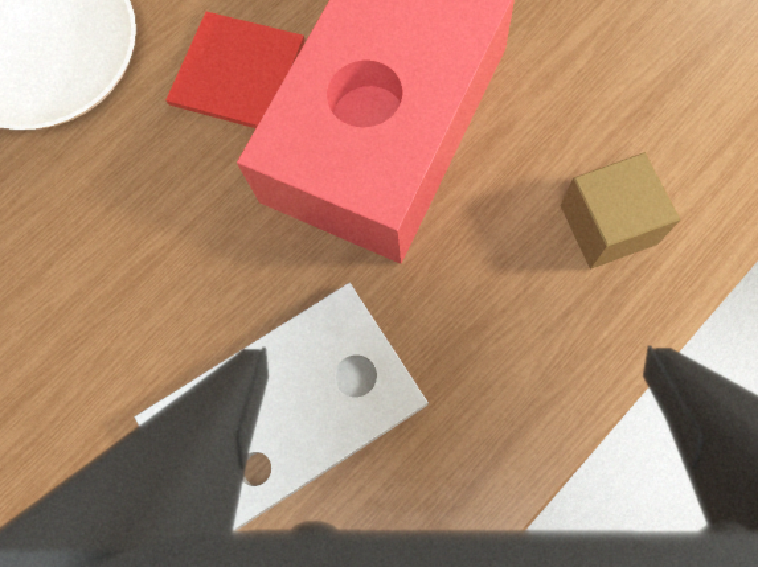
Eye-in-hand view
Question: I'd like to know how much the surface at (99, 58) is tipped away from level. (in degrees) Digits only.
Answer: 1

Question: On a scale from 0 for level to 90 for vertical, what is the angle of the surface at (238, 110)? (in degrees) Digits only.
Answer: 0

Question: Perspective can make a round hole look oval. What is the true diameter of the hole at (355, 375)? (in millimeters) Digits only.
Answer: 25

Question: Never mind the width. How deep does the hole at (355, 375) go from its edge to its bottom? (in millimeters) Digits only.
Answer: 7

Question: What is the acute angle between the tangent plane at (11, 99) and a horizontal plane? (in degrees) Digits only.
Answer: 30

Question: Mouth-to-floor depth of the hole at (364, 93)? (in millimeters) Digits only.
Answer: 29

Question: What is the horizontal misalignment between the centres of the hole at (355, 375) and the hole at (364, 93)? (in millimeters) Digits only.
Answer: 157

